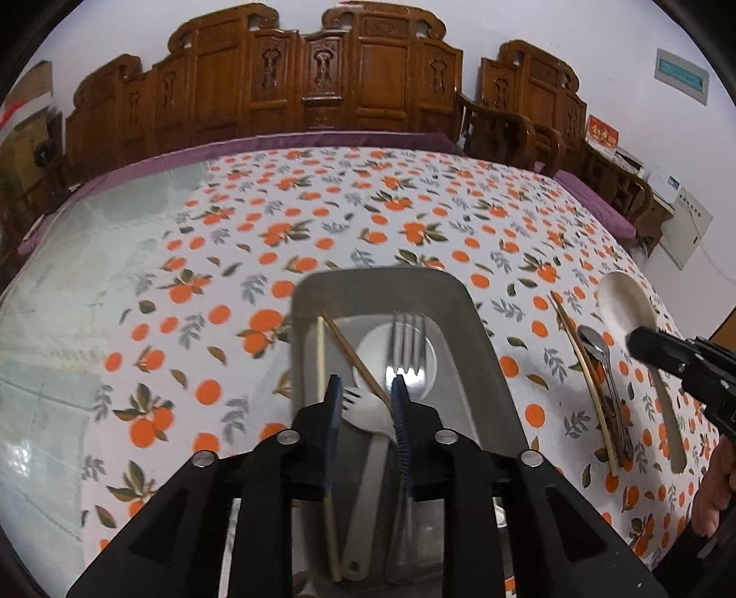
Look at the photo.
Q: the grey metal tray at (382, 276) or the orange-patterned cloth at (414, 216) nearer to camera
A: The grey metal tray.
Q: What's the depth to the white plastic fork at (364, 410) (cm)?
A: Roughly 16.6cm.
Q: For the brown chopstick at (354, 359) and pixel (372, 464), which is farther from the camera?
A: The brown chopstick at (354, 359).
